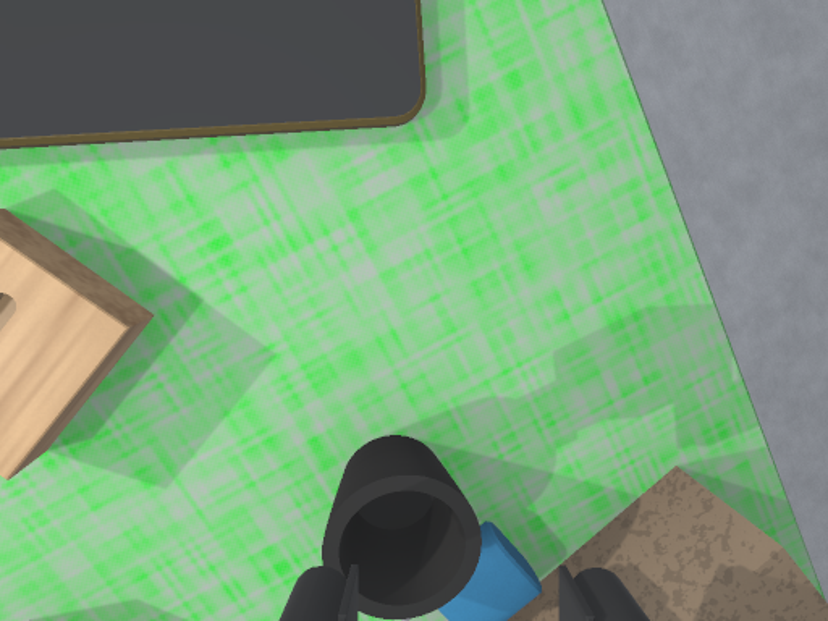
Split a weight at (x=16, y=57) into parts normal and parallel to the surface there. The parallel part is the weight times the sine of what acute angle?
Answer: 0°
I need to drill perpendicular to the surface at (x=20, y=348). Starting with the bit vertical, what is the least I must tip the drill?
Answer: 0°
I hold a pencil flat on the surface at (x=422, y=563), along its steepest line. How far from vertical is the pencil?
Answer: 7°
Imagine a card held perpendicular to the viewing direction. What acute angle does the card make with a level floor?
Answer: 12°
